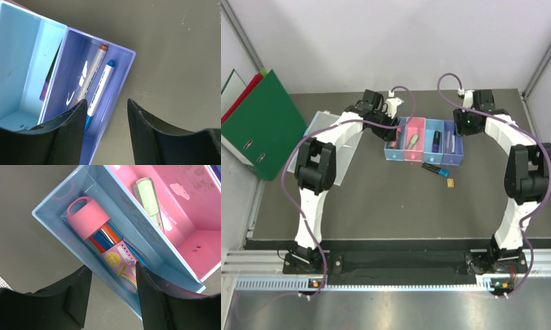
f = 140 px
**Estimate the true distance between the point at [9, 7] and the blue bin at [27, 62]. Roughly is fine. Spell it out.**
Eighty-five millimetres

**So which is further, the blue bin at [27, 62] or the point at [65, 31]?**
The blue bin at [27, 62]

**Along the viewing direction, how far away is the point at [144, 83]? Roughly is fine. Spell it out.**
Two hundred fifteen millimetres

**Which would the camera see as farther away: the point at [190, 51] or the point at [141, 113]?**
The point at [190, 51]

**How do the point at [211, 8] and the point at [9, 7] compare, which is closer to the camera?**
The point at [9, 7]

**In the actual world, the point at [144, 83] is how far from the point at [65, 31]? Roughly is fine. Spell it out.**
One hundred thirty-seven millimetres

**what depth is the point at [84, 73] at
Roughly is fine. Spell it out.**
Two hundred fifteen millimetres

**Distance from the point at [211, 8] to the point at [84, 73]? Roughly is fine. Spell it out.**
Two hundred five millimetres

